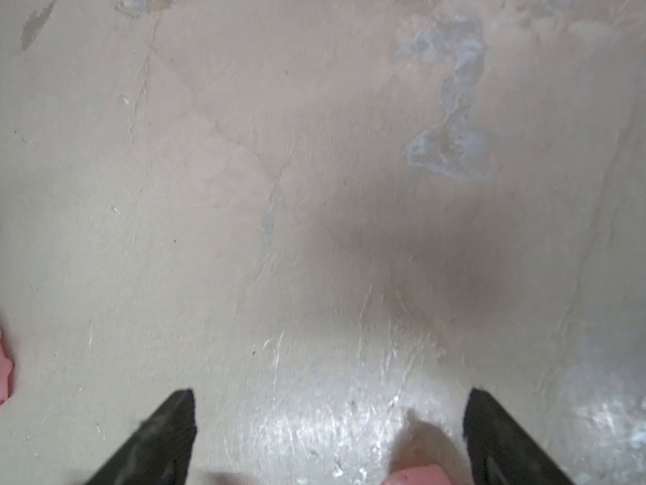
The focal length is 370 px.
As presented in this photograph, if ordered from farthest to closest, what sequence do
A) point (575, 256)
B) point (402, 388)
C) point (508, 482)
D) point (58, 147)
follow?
point (58, 147), point (402, 388), point (575, 256), point (508, 482)

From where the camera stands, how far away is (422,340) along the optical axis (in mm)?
146

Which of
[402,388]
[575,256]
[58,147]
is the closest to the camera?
[575,256]

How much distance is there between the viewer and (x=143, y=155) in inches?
7.42

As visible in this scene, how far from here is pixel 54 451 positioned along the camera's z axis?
0.722 feet

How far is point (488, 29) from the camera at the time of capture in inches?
5.10

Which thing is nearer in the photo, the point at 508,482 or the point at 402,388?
the point at 508,482

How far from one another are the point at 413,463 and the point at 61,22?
0.893 ft

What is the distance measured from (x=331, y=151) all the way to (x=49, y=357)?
0.193 meters

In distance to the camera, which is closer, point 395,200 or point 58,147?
point 395,200

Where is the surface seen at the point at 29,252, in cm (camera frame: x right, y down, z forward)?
(-16.9, 0.4, 22.1)

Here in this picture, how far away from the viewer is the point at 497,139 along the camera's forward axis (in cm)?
13.1

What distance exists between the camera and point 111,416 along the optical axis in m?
0.204

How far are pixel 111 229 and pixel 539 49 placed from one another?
0.208m

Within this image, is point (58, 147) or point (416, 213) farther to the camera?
point (58, 147)

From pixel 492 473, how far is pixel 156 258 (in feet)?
0.536

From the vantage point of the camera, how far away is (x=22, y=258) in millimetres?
224

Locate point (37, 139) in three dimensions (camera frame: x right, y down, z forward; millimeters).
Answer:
(-164, -56, 215)

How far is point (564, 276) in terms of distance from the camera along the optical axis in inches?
5.01

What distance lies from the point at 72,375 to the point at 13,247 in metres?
0.081

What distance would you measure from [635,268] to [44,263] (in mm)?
276

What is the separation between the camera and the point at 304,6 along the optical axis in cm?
15.4

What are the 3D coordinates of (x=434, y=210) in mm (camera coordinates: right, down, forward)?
(42, -12, 141)
